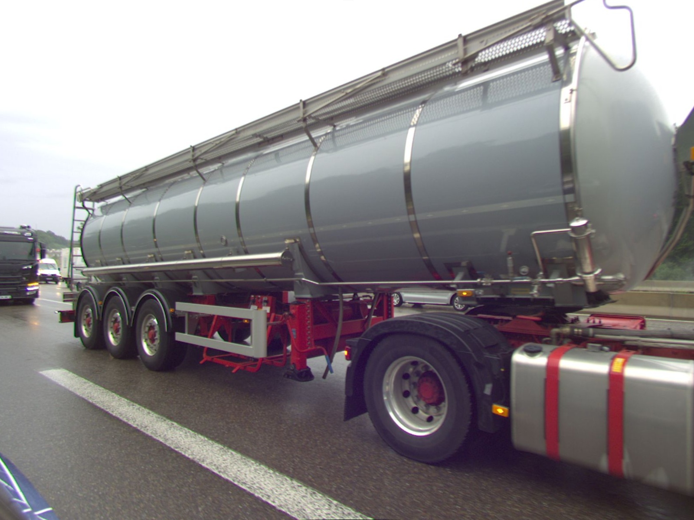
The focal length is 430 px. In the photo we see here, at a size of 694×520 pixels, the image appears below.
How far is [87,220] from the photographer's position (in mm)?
9224

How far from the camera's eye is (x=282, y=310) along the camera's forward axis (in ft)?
17.2

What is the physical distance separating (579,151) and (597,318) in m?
2.01

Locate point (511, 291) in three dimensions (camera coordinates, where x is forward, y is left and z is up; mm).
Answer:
(3421, -1304, -242)

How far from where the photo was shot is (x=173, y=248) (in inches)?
255

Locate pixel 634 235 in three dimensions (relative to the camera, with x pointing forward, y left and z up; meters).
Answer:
(3.23, -2.16, 0.17)

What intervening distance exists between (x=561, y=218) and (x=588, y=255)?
32 cm

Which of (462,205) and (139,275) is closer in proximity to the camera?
(462,205)

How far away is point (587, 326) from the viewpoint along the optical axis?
396 centimetres

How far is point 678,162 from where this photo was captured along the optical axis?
310cm

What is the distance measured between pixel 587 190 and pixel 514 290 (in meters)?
0.92

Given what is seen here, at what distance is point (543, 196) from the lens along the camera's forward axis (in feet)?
9.80

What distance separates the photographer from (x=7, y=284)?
17.6 m

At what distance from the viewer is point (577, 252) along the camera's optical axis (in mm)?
2838

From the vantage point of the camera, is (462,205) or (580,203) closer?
(580,203)

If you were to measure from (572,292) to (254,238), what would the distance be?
3484 millimetres

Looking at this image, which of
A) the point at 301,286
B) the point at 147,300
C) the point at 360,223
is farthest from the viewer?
the point at 147,300

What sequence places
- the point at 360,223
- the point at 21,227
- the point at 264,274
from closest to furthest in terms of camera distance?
the point at 360,223 → the point at 264,274 → the point at 21,227

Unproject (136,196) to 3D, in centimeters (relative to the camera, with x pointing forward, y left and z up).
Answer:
(816, 396, 115)

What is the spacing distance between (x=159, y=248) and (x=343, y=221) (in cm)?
386

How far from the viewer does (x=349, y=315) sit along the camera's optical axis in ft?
18.8

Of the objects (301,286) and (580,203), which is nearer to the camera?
(580,203)

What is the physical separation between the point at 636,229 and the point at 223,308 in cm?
567
